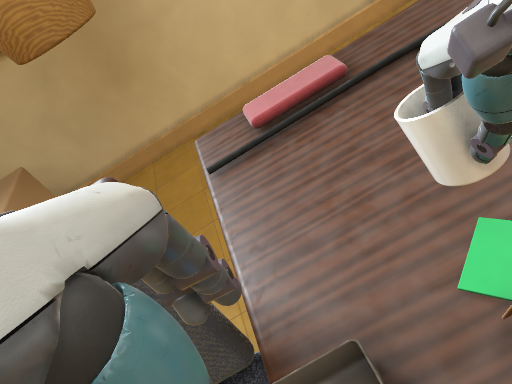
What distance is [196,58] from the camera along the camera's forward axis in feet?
8.436

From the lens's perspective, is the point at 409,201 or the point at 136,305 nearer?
the point at 136,305

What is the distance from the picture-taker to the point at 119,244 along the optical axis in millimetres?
113

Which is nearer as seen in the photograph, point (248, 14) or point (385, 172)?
point (385, 172)

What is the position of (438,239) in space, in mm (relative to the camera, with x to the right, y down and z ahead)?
(231, 60, 511)

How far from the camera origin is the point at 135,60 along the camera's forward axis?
248.2 centimetres

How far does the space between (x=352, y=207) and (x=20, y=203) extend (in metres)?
1.743

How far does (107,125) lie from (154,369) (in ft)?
9.097

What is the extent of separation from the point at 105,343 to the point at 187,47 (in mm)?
2638

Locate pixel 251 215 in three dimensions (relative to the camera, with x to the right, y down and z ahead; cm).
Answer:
(-0.8, 4.2, 71.7)

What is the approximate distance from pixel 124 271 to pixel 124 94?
266.5 centimetres

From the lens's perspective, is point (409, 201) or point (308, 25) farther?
point (308, 25)

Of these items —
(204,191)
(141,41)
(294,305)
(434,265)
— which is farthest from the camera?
(141,41)

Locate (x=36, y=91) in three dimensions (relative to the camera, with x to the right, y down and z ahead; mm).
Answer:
(-1324, -606, 2428)

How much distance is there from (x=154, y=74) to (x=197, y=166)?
65.8 cm

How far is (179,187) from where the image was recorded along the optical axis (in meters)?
2.406

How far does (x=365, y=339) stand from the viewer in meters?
0.465

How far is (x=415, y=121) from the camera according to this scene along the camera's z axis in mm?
374

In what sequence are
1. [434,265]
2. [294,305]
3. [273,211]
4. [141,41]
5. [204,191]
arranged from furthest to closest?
[141,41]
[204,191]
[273,211]
[294,305]
[434,265]

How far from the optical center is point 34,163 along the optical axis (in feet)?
8.720

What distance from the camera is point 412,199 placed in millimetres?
574

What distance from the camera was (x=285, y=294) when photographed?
56.3 centimetres

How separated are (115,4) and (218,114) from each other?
891 mm
